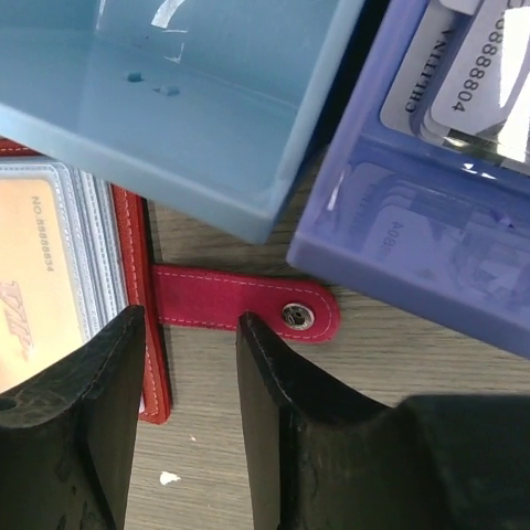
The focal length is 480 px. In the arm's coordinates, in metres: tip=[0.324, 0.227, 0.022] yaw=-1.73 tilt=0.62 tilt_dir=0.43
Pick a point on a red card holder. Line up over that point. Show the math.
Red card holder: pixel (191, 297)
Where the gripper would land: (198, 310)
Error right in the picture: about -0.003 m
Error up in the picture: about 0.005 m
Picture right, in the arm's axes = (cos(yaw), sin(yaw)) = (cos(-1.73), sin(-1.73)) = (-0.159, -0.987)
Picture up, in the arm's axes = (-sin(yaw), cos(yaw)) = (0.987, -0.159)
Move = error right * picture right + error up * picture up = -0.003 * (-0.159, -0.987) + 0.005 * (0.987, -0.159) = (0.005, 0.002) m
New position = tip + move = (0.324, 0.227) + (0.005, 0.002) = (0.329, 0.229) m
Length of the move = sqrt(0.005^2 + 0.002^2) = 0.005 m
Already lined up (within 0.02 m)? 0.005 < 0.02, so yes
